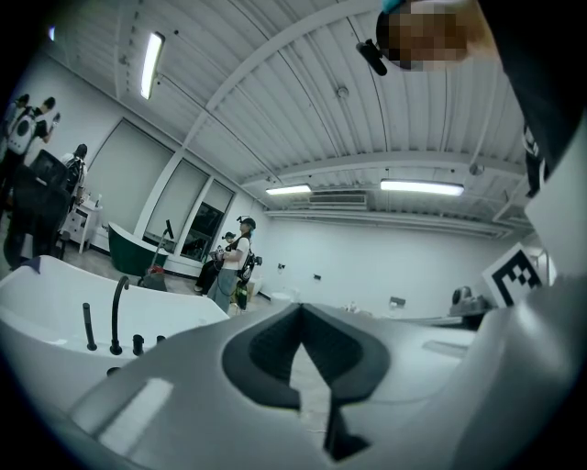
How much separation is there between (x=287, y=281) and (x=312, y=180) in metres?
2.503

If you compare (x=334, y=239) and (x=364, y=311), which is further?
(x=334, y=239)

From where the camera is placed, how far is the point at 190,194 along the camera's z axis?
2.763 metres

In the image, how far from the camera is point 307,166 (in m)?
2.172

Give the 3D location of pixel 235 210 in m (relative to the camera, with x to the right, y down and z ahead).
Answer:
(-1.646, -0.654, 3.621)

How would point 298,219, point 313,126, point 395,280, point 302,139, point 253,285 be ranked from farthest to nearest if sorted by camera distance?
point 298,219
point 253,285
point 395,280
point 302,139
point 313,126

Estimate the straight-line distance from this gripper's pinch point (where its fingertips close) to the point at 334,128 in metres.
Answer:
1.998

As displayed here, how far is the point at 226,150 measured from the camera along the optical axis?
2425mm

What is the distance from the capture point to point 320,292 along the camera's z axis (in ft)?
9.600

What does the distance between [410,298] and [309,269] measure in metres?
2.222

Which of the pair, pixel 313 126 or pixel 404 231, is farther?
pixel 404 231

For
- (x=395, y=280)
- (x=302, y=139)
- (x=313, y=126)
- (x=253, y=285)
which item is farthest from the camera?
(x=253, y=285)

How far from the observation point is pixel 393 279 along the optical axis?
2250 millimetres

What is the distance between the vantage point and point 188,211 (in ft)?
9.170

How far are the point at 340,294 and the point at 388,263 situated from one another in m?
1.150

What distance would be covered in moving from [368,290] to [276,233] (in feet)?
9.678

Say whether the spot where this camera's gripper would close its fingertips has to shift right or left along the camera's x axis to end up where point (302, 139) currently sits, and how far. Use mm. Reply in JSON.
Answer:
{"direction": "right", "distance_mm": 101}

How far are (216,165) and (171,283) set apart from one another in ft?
9.026

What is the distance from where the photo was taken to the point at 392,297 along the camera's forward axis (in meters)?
2.139

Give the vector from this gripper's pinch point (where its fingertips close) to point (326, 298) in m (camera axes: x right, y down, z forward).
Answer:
(0.691, 1.351, 2.693)

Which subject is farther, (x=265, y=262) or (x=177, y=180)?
(x=265, y=262)

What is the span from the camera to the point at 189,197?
276.5 centimetres

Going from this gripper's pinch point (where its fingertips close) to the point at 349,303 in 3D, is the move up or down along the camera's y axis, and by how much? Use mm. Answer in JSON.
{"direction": "down", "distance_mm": 1352}

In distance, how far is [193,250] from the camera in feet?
9.764

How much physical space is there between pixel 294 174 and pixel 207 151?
84.40 inches

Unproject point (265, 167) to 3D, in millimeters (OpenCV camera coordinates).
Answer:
(-538, -1230, 2370)

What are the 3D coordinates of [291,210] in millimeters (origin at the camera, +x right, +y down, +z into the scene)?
(-96, -634, 3662)
